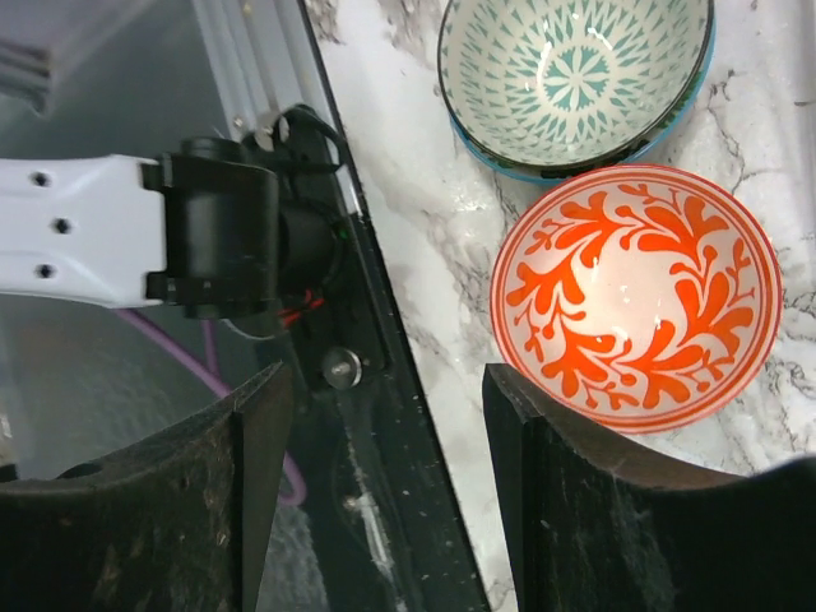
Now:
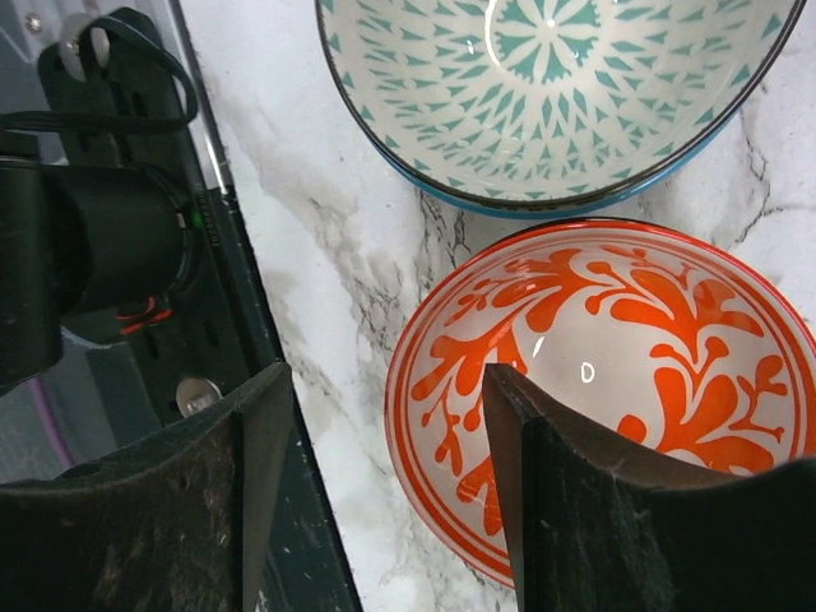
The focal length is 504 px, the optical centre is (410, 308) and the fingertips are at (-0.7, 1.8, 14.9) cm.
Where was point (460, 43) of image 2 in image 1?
[521, 93]
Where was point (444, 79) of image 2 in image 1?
[513, 114]
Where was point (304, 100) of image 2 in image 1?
[417, 144]
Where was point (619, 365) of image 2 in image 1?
[649, 285]
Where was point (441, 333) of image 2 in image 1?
[523, 260]
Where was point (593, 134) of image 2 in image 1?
[611, 133]
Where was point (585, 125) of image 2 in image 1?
[606, 130]
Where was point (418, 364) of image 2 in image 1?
[509, 280]
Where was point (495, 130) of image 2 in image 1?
[548, 140]
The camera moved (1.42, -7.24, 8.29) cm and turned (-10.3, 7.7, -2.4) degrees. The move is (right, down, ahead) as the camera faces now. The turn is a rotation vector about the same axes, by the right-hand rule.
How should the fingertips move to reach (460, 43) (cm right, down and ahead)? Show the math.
Match in image 1: (521, 93)
Lens distortion: small
Corrected for the turn = (521, 93) rotated by (10.3, -7.7, 2.4) degrees = (470, -14)
Disparity in y = -14 − 43 = -57 px
Pixels from centre = -14 − 308 = -322 px
Depth = (focal length × move down − pixels from centre × move ahead) ÷ disparity = (504 × (-7.24) − (-322) × 8.29) ÷ (-57) = (-3648.96 − (-2669.38)) ÷ (-57) = -979.58 ÷ (-57) = 17.2 cm
Right of the camera = (x − centre x) × depth ÷ focal length = (460 − 410) × 17.2 ÷ 504 = 1.7 cm
Down from the camera = (y − centre y) × depth ÷ focal length = (43 − 308) × 17.2 ÷ 504 = -9.0 cm
From the fingertips = (right, down, depth) − fingertips = (1.7, -9.0, 17.2) − (-0.7, 1.8, 14.9) = (2.4, -10.8, 2.3) cm
Between the fingers? no
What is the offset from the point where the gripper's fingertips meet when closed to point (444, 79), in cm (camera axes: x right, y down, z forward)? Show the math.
Match in image 1: (513, 114)
Lens distortion: small
Corrected for the turn = (513, 114) rotated by (10.3, -7.7, 2.4) degrees = (460, 10)
Disparity in y = 10 − 79 = -69 px
Pixels from centre = 10 − 308 = -298 px
Depth = (focal length × move down − pixels from centre × move ahead) ÷ disparity = (504 × (-7.24) − (-298) × 8.29) ÷ (-69) = (-3648.96 − (-2470.42)) ÷ (-69) = -1178.54 ÷ (-69) = 17.1 cm
Right of the camera = (x − centre x) × depth ÷ focal length = (444 − 410) × 17.1 ÷ 504 = 1.2 cm
Down from the camera = (y − centre y) × depth ÷ focal length = (79 − 308) × 17.1 ÷ 504 = -7.8 cm
From the fingertips = (right, down, depth) − fingertips = (1.2, -7.8, 17.1) − (-0.7, 1.8, 14.9) = (1.9, -9.6, 2.2) cm
Between the fingers? no
